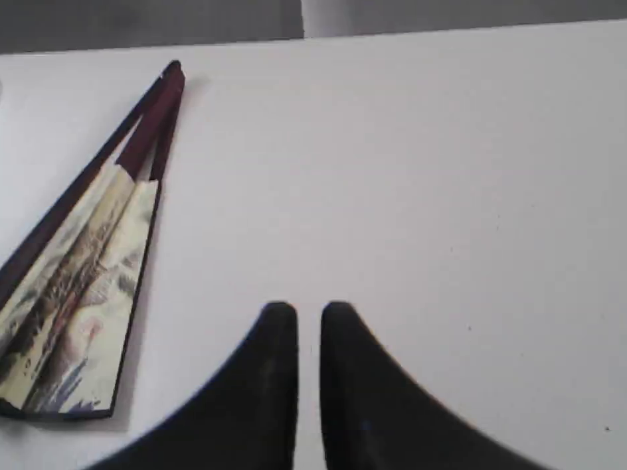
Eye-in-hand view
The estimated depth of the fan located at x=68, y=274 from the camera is 0.41 m.
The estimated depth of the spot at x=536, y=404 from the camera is 0.34 m.
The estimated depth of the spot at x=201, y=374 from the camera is 0.38 m.
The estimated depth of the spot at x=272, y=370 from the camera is 0.09 m.
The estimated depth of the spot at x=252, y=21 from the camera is 0.68 m.
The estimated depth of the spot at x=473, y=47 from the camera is 0.55 m.
